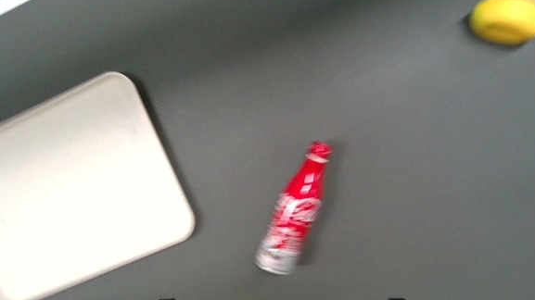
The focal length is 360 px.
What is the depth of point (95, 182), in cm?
54.4
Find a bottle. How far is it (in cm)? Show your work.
Position in the image: (294, 211)
Edge pixels: (270, 272), (325, 143)
Size in pixels = √((325 - 270)² + (272 - 143)²) = 140 px
Actual size ≈ 18.9 cm
Depth = focal length × actual size / size in pixels = 360 × 18.9 / 140 = 48.6 cm
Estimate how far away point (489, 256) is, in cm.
50.2
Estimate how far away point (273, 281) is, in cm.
53.7
